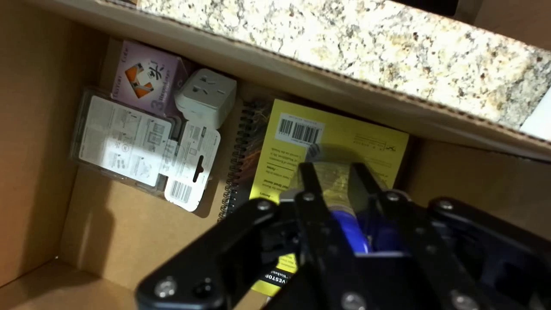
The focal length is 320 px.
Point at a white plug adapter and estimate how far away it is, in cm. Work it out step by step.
Position in the image: (206, 97)
Opposite edges: (180, 88), (231, 108)
Size in the image = √((231 - 180)² + (108 - 88)²) = 55 px
Real size ≈ 5.7 cm
Distance = focal length · real size / size in the image = 320 · 5.7 / 55 = 33.2 cm
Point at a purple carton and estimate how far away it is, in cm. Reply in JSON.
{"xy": [146, 77], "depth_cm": 32.2}
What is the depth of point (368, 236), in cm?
14.2
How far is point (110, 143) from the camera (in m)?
0.371
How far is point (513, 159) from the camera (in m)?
0.167
